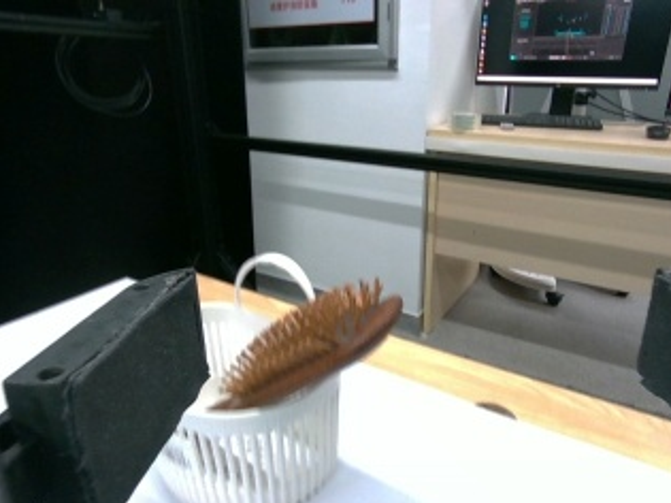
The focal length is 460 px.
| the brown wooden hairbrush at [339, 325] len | 12.8 cm |
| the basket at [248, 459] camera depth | 29.0 cm |
